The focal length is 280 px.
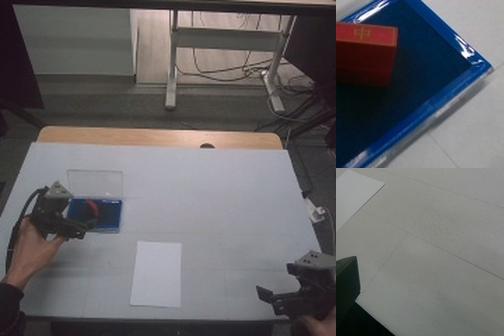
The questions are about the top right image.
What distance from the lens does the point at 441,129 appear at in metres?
0.169

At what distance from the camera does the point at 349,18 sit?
17.2 cm

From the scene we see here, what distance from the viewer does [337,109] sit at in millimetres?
147

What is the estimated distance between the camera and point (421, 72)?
6.58 inches

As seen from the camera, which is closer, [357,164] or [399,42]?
[357,164]

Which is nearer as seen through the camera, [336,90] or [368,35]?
[368,35]

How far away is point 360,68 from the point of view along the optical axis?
0.141m

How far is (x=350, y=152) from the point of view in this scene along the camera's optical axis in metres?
0.138

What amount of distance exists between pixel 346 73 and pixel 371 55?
24 mm

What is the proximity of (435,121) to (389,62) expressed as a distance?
0.053 metres

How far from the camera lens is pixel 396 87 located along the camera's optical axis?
0.523 feet

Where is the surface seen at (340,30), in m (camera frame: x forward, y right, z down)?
(0.121, -0.036, -0.024)

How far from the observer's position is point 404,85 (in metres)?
0.161

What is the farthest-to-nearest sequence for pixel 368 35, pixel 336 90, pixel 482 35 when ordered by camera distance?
pixel 482 35, pixel 336 90, pixel 368 35

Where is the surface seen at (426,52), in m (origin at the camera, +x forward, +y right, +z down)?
(0.174, 0.003, -0.020)

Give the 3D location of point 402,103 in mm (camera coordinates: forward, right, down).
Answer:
(156, -11, 11)

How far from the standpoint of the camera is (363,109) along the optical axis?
0.492ft

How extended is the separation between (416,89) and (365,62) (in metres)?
0.038

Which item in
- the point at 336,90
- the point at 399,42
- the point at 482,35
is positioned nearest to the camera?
the point at 336,90

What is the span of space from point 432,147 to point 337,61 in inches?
2.93

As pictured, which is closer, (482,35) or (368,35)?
(368,35)
